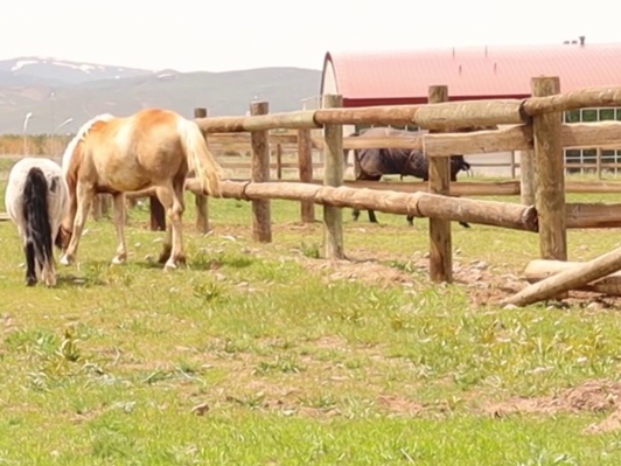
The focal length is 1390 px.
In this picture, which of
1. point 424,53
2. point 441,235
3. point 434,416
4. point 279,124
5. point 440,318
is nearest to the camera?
point 434,416

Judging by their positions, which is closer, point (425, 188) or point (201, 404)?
point (201, 404)

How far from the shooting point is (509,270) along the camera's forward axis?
14564 millimetres

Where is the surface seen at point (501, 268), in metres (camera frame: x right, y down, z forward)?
(2.00, 0.37, 14.86)

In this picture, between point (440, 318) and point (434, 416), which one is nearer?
point (434, 416)

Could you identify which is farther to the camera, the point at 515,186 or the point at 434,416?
the point at 515,186

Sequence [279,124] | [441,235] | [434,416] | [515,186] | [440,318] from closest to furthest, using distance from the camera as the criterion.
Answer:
[434,416] < [440,318] < [441,235] < [279,124] < [515,186]

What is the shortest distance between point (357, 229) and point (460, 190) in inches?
66.9

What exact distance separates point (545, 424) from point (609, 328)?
270 cm

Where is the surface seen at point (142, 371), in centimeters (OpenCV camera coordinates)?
(-107, 89, 879)

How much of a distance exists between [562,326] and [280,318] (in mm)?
2178

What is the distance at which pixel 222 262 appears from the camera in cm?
1499

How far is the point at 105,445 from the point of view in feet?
21.6

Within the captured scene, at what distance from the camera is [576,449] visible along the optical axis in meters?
6.52

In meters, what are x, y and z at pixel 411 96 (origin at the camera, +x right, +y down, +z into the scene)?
(3.70, -5.04, 51.89)

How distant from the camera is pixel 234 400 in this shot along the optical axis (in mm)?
7921

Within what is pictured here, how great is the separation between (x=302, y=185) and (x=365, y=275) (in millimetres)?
2498

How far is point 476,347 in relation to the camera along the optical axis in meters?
9.20

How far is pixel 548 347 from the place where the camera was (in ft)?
29.6

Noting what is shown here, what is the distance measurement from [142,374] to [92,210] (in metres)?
15.0

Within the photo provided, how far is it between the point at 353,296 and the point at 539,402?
12.7 ft

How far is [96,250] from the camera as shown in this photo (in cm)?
1732

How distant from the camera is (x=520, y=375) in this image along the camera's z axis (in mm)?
8363
